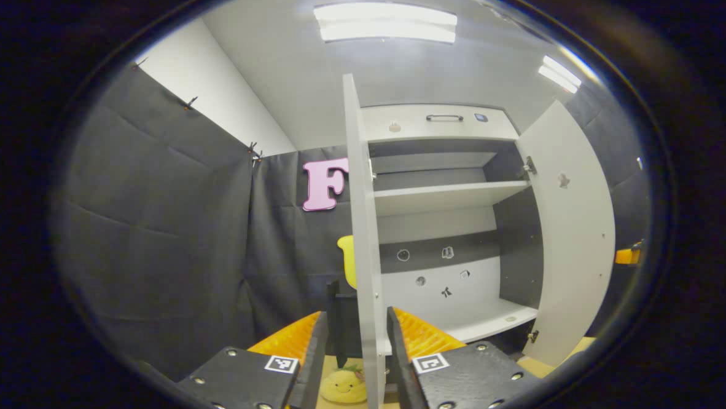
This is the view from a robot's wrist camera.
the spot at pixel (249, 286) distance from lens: 61.2 cm
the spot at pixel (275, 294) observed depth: 59.5 cm
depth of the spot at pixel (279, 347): 8.0 cm
